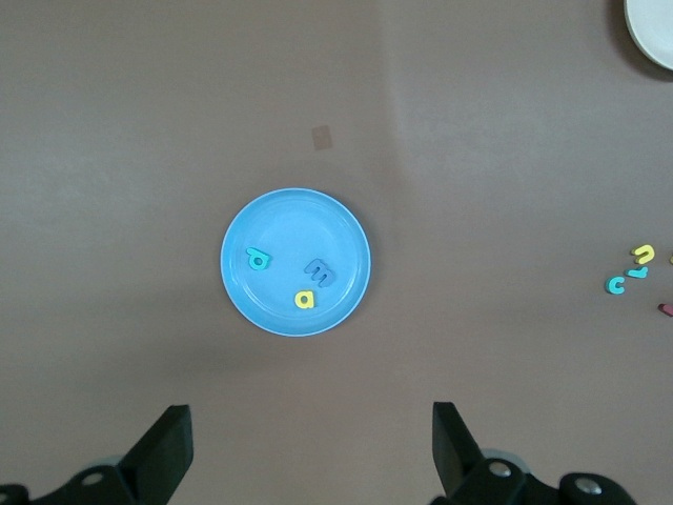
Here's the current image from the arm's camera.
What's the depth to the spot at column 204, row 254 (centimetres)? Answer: Its depth is about 56.1 cm.
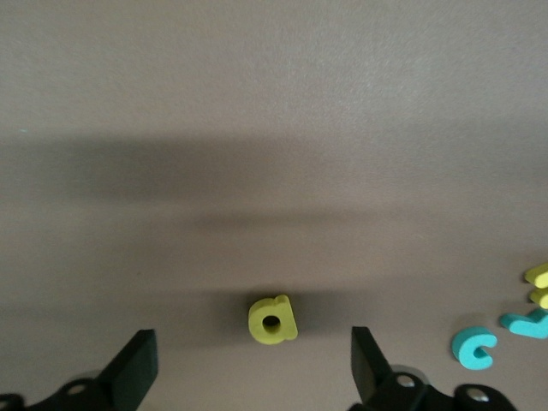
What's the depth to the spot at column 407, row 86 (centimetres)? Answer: Its depth is about 15.5 cm.
